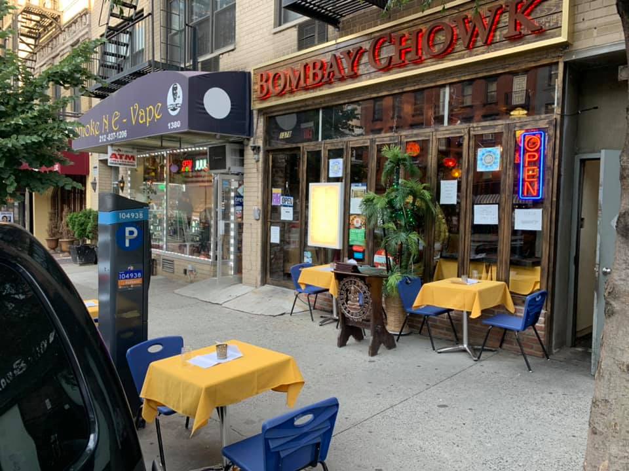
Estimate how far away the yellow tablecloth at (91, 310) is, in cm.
503.1
